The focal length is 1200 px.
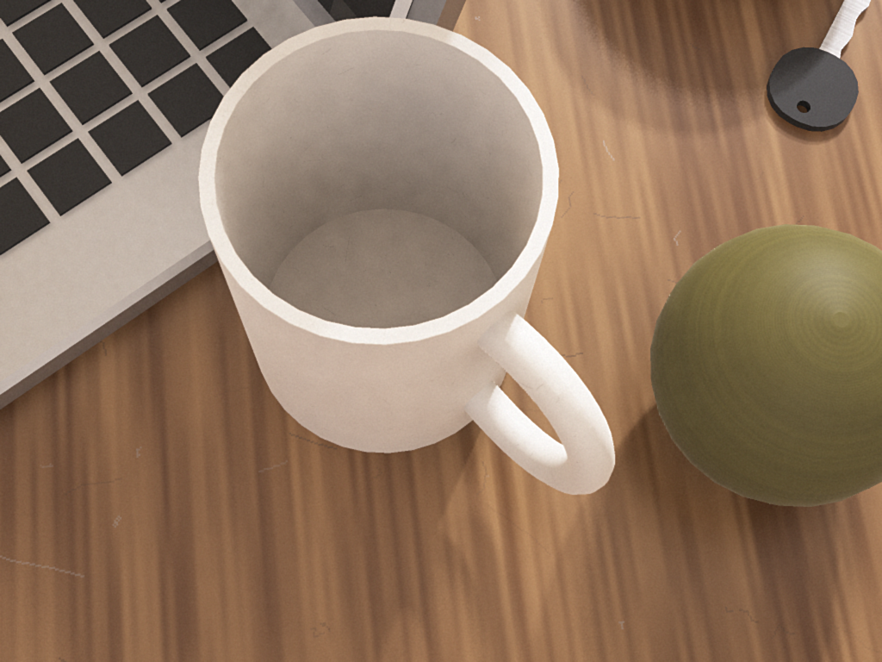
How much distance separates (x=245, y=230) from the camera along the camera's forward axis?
27.4 centimetres

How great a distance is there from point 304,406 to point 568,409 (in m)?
0.078

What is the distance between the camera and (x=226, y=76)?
32.8 centimetres

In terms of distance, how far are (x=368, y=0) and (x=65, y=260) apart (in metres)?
0.103

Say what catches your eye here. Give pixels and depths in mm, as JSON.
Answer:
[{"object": "key", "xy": [818, 78], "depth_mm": 346}]

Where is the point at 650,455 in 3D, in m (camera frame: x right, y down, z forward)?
(0.055, 0.032, 0.312)

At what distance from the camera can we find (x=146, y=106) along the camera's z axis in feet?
1.068

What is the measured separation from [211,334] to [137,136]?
0.186ft

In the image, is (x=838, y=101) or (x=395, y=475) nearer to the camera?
(x=395, y=475)

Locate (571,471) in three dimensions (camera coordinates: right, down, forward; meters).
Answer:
(0.027, 0.030, 0.253)

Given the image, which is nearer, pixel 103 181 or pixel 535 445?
pixel 535 445

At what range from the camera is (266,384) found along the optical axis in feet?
1.032

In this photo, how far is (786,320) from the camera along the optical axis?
256 mm

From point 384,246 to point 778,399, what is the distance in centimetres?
11.7

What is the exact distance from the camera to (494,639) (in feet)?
0.971

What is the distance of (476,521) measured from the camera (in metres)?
0.305

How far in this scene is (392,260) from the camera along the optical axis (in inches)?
12.69

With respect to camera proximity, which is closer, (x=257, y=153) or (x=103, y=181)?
(x=257, y=153)
